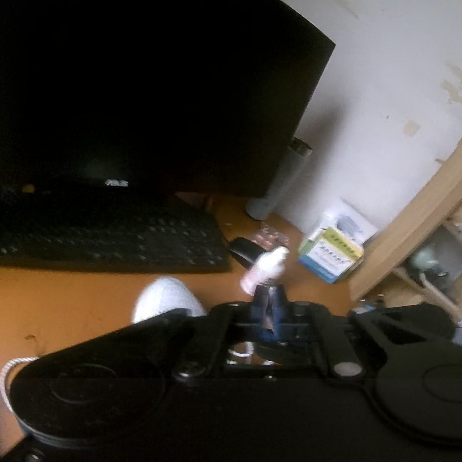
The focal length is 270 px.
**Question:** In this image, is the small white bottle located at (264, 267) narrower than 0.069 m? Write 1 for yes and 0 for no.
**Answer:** 1

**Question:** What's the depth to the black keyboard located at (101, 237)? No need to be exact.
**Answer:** 34 cm

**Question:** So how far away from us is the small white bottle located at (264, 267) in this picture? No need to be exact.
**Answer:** 43 cm

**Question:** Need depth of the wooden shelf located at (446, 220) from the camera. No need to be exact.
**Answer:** 47 cm

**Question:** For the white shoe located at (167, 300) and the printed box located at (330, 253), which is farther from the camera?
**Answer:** The printed box

